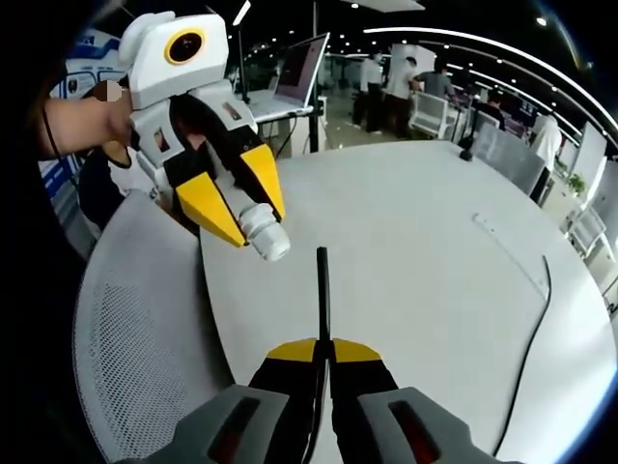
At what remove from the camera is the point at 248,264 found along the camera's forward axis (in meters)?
0.312

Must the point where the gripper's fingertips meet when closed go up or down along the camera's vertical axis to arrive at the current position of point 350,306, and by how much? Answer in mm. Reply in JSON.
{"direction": "down", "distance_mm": 28}

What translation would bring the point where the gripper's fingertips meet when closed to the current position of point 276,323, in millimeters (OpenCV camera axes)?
(-57, 46, 122)

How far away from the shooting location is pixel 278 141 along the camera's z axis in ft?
7.020

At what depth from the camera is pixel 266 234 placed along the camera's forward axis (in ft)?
0.340

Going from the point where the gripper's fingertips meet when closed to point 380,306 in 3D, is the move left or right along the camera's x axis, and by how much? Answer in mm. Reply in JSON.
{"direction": "right", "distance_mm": 84}

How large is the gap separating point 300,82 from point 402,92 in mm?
3165

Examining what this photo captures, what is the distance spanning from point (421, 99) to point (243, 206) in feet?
8.871

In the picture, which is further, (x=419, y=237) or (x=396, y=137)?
(x=396, y=137)

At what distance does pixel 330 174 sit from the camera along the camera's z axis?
50.5 centimetres

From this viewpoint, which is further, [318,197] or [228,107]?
[318,197]

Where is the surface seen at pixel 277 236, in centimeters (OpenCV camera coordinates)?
(-2.0, -0.2, 10.4)

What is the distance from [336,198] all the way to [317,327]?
276 millimetres

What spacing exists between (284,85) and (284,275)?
0.697 meters

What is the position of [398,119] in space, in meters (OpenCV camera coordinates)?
(1.382, -2.066, 2.856)

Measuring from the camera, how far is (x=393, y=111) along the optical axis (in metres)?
2.854

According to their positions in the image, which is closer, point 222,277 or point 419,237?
point 222,277

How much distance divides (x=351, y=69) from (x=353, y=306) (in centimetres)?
509.3

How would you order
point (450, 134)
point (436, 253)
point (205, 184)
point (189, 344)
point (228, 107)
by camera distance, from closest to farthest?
point (205, 184), point (228, 107), point (189, 344), point (436, 253), point (450, 134)

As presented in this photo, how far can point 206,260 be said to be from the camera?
0.315m

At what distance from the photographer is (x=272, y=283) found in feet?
0.950

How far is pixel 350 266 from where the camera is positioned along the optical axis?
1.024 ft

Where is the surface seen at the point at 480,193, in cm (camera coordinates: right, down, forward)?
(52.7, -15.1, 49.5)

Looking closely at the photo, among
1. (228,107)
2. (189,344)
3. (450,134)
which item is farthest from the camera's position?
(450,134)

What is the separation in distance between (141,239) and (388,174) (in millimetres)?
571

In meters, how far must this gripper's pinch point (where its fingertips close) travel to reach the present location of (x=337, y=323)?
0.133

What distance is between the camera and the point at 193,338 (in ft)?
0.713
